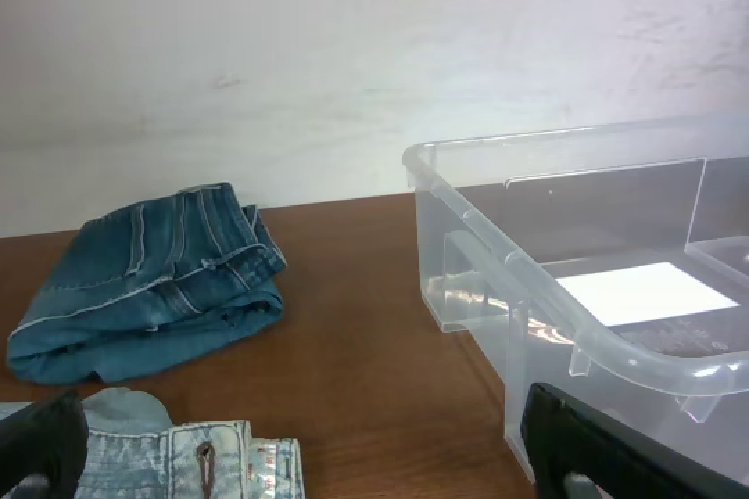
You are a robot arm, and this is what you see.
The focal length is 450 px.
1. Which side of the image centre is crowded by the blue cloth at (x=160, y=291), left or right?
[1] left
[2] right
1
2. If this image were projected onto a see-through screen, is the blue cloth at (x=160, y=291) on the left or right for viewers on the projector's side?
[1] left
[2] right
1
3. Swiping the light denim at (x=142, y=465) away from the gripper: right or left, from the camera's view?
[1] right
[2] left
2
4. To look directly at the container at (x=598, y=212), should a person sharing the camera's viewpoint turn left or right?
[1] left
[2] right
2
